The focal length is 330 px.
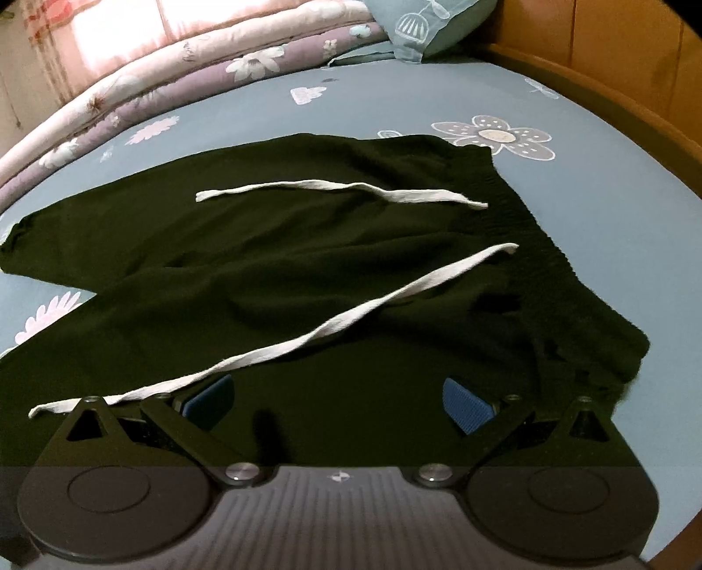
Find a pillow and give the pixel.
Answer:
(430,22)

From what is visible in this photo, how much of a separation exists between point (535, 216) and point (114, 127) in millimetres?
1074

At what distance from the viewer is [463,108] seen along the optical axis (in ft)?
1.358

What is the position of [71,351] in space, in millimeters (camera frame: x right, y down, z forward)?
(-231, 44, 208)

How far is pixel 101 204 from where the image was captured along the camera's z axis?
388mm

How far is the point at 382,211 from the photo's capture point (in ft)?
0.791

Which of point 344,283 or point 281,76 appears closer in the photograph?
point 344,283

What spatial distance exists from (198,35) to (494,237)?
3.242 ft

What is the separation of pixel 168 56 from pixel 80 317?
0.845 metres

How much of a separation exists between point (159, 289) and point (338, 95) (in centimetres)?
47.2

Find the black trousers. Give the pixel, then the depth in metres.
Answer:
[272,262], 0.209 metres

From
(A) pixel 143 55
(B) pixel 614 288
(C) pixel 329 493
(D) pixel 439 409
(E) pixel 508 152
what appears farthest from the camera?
(A) pixel 143 55

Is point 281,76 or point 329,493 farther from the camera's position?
point 281,76

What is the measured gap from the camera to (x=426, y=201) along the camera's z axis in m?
0.222

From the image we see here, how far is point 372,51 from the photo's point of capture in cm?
71.0

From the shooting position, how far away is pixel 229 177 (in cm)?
33.1

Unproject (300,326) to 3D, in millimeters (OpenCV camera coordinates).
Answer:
(-24, 16, 191)

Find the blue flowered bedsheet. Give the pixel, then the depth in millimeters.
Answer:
(592, 228), 219 millimeters

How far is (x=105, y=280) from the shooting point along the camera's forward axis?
0.264 metres

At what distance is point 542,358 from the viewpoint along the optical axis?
0.149 m
